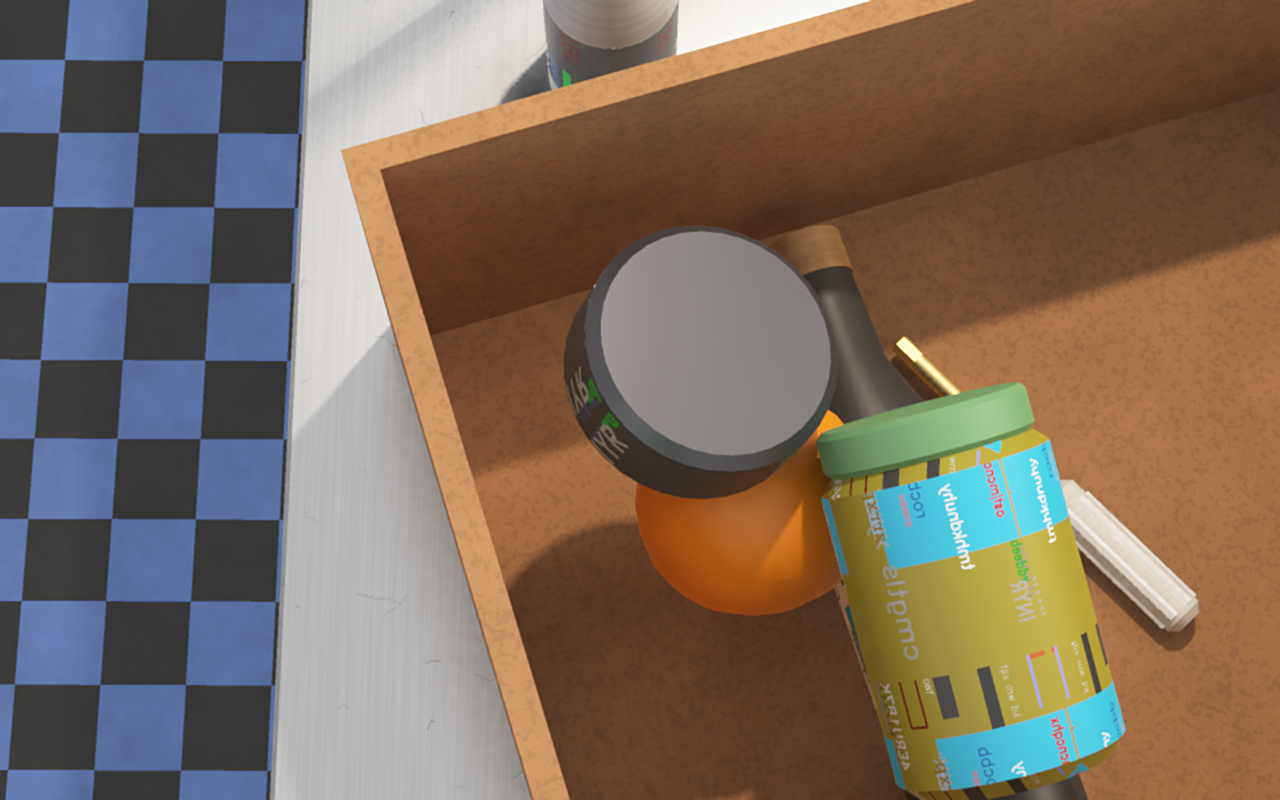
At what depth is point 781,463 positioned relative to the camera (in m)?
0.795

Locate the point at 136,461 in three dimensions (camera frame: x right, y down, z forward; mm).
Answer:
(-348, 42, 1711)

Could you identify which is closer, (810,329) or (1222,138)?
(810,329)

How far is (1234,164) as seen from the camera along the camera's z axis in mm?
977

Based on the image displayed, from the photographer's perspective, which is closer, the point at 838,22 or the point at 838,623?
the point at 838,22

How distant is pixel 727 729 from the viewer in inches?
35.80

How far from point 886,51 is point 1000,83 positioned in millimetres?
75

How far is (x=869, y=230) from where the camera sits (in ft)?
3.178

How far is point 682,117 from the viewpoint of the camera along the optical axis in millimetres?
831

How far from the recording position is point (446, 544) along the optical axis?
0.933 meters

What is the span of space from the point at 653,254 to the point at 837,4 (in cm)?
24.8

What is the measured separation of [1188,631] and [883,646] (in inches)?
7.36

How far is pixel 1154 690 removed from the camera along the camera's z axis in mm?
914

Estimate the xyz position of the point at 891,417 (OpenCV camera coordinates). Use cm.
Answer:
(8.0, 0.6, 79.1)

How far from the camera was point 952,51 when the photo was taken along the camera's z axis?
849 mm

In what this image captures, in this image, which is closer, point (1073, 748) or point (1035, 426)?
point (1073, 748)

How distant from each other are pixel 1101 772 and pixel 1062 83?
25.2 centimetres

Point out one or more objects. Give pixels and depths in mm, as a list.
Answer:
- can (700, 362): 785 mm
